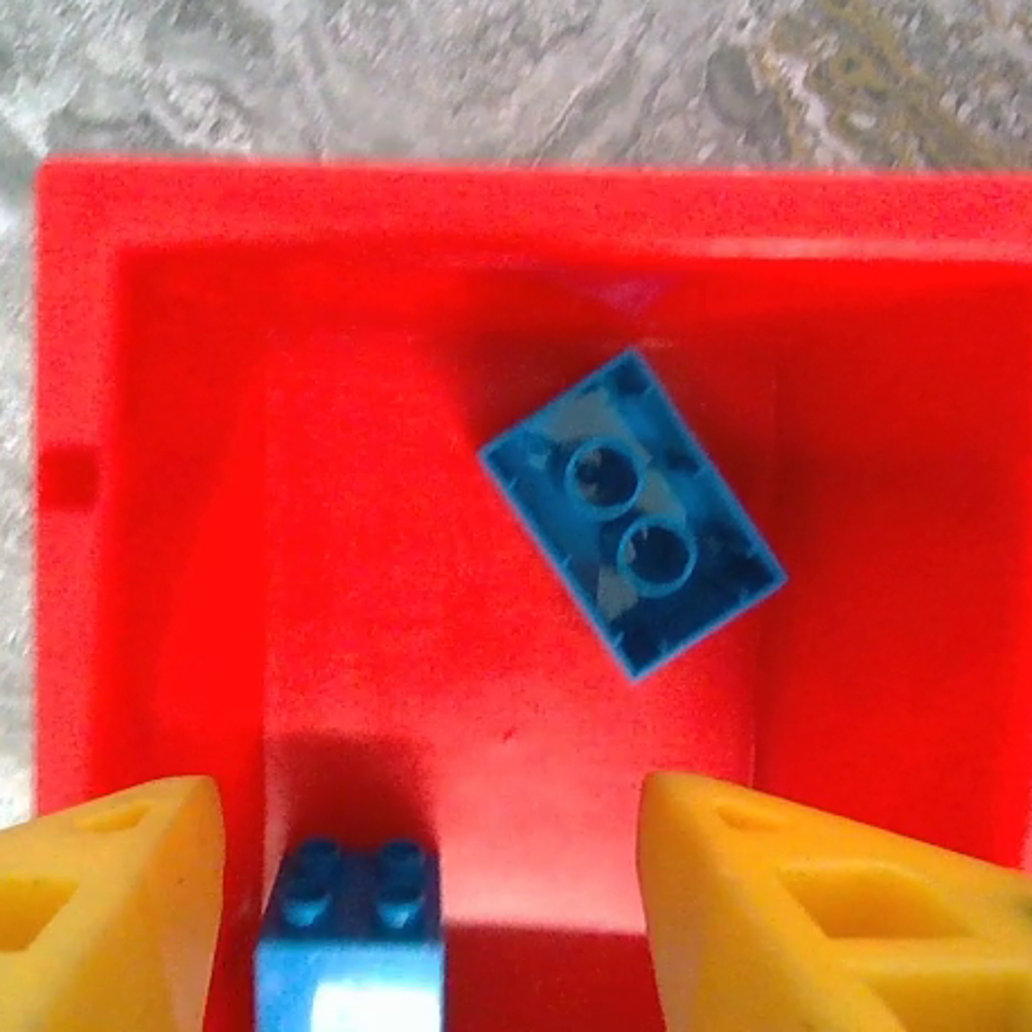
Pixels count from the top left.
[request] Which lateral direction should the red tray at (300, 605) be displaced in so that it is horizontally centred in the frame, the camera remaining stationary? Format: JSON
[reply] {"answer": "right"}
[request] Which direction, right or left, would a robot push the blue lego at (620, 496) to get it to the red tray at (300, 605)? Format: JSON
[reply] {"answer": "left"}
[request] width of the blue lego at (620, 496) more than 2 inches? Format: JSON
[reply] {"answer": false}
